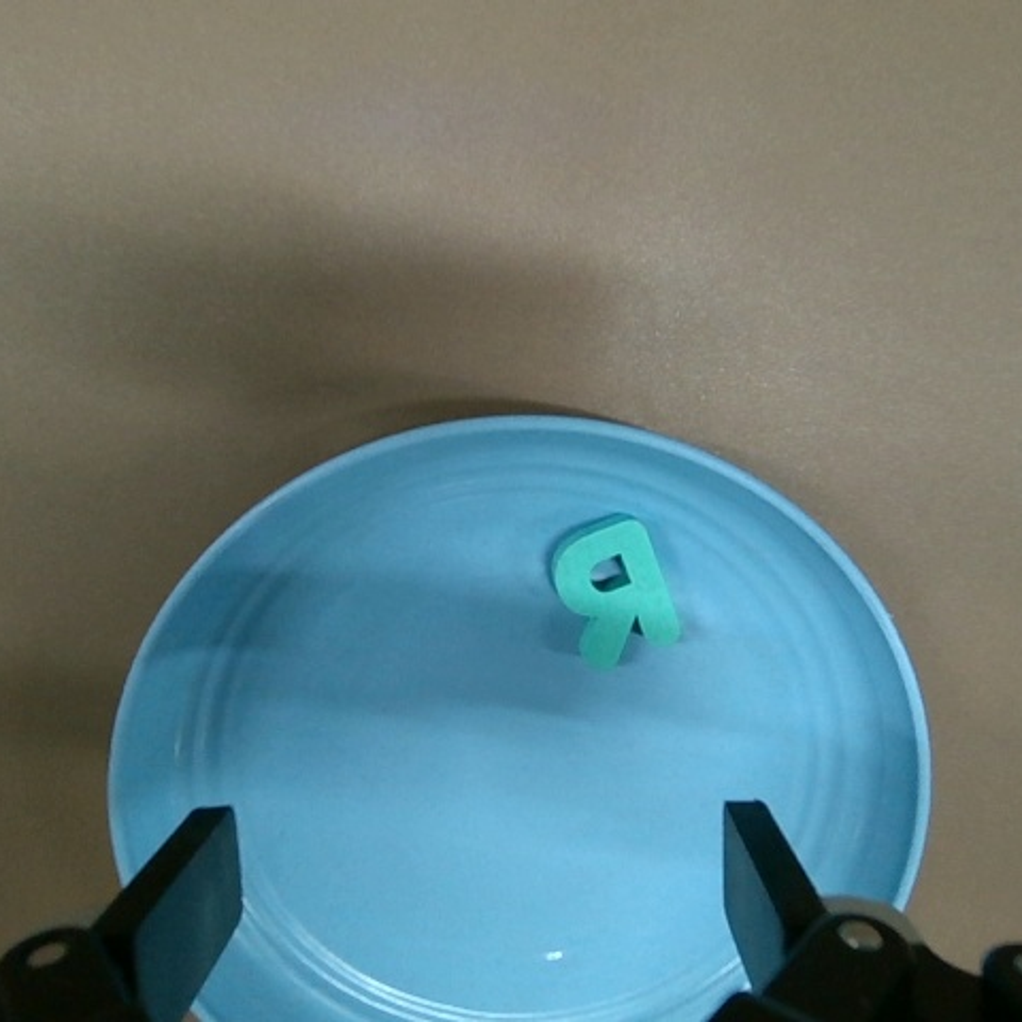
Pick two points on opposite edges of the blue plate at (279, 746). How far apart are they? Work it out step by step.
True size ~ 18.8 cm
Opposite edges: (116, 718), (925, 718)
Apparent size = 925 - 116 = 809 px
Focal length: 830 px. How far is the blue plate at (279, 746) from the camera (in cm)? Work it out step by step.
Depth = focal length * true size / apparent size = 830 * 18.8 / 809 = 19.3 cm
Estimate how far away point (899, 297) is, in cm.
19.7
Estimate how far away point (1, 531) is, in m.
0.202
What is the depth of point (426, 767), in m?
0.215
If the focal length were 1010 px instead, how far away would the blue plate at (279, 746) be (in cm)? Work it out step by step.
Depth = focal length * true size / apparent size = 1010 * 18.8 / 809 = 23.5 cm
